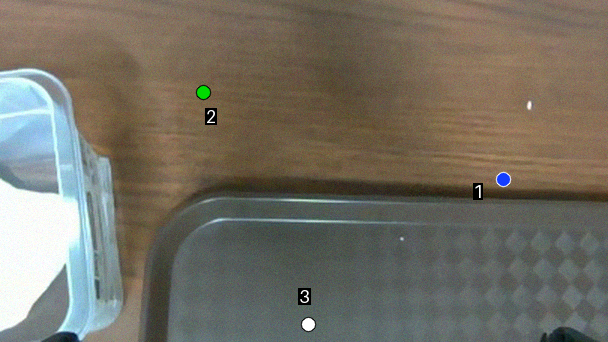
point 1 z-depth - 34 centimetres
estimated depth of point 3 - 30 centimetres
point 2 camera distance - 34 centimetres
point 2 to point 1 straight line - 22 centimetres
